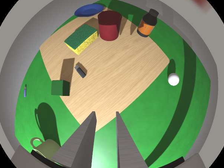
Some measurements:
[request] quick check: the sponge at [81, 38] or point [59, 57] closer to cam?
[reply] sponge at [81, 38]
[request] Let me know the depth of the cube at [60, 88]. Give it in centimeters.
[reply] 16.9
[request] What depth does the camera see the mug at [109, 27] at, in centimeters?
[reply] 17.5
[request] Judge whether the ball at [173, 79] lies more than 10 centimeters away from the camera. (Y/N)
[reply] Y.
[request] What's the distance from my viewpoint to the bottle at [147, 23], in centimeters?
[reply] 18.0
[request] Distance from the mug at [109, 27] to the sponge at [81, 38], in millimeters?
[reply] 86
